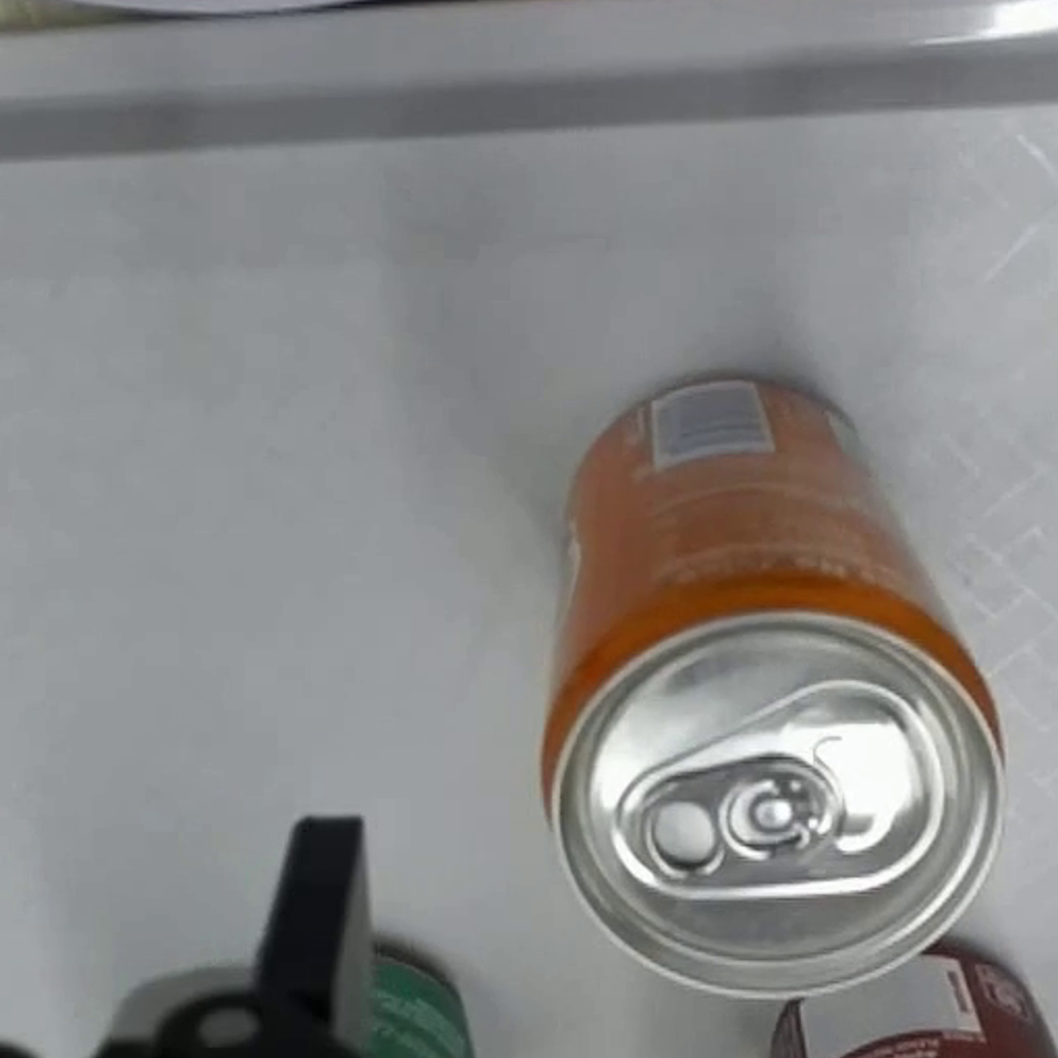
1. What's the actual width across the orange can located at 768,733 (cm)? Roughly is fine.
5
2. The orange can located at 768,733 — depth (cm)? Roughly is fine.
18
